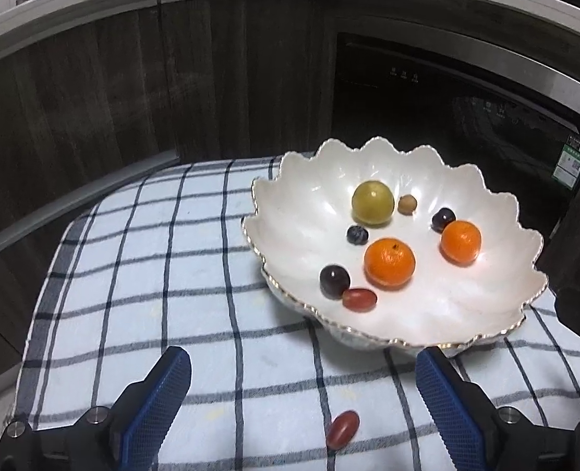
* **depth to point (259, 408):** 0.21 m.
* **nearer the camera, point (369, 203) or point (469, 365):** Point (469, 365).
* **shallower of point (411, 425) and point (422, 136):** Point (411, 425).
* **farthest of point (536, 77) and point (547, 264):** Point (547, 264).
